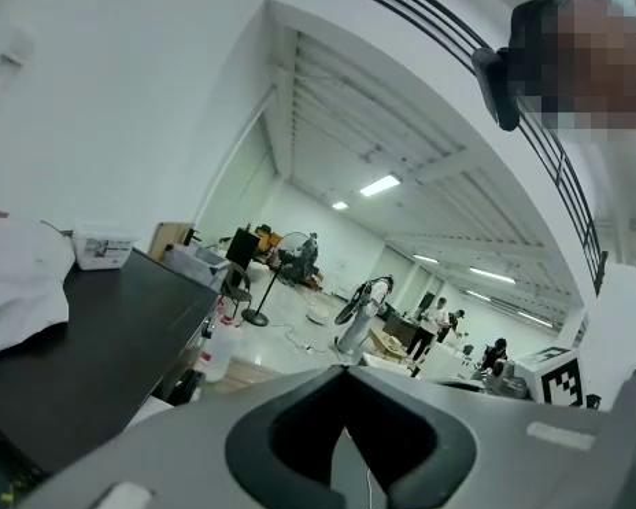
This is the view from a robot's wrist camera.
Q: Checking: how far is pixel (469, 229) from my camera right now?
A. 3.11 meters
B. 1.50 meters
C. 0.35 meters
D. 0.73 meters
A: A
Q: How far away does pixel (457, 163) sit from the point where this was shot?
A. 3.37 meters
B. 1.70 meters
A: B
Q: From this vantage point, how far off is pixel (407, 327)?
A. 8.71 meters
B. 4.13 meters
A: B
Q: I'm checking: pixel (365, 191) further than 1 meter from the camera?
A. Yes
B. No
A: A
